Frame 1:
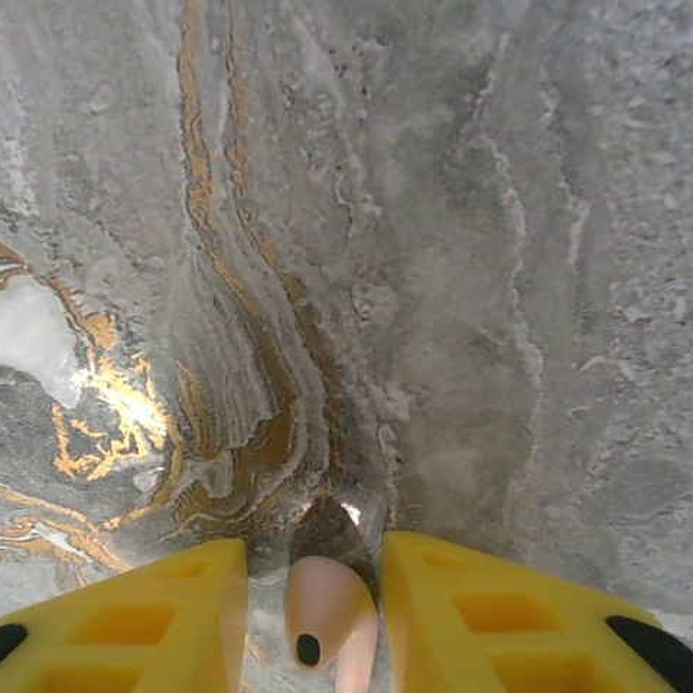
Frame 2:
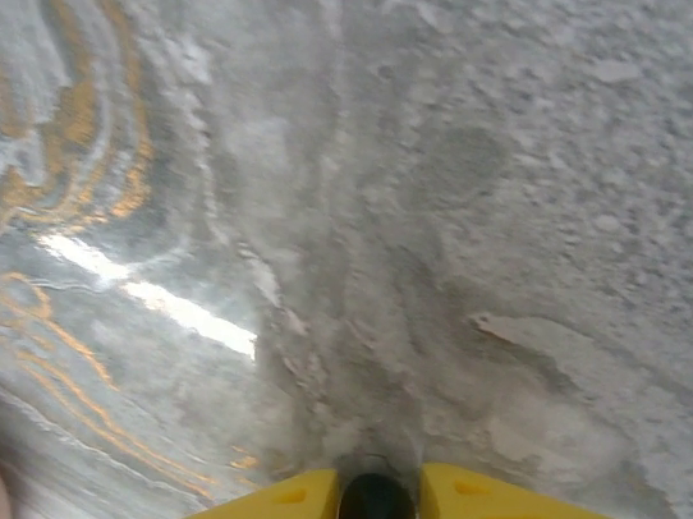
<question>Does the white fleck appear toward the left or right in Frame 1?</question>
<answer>left</answer>
